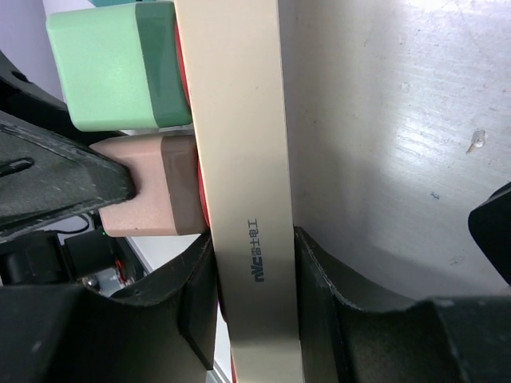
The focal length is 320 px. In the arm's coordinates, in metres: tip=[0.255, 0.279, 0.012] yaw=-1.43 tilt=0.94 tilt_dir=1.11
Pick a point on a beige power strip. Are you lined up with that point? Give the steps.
Beige power strip: pixel (229, 37)
Going straight down, the gripper lands at: (280, 225)
Gap right in the image ≈ 0.019 m, ignoring height (the point only appears left of the landing spot because of the viewpoint)
Gap up in the image ≈ 0.081 m
Image right, in the arm's axes = (cos(yaw), sin(yaw)) = (cos(-1.43), sin(-1.43)) = (0.140, -0.990)
Image up, in the arm's axes = (-sin(yaw), cos(yaw)) = (0.990, 0.140)
Move = gap right * image right + gap up * image up = 0.019 * (0.140, -0.990) + 0.081 * (0.990, 0.140) = (0.083, -0.007) m
New position = tip + move = (0.255, 0.279) + (0.083, -0.007) = (0.338, 0.272) m
Distance to move = sqrt(0.083^2 + (-0.007)^2) = 0.083 m
Lined up (within 0.02 m)? 0.083 >= 0.02, so no
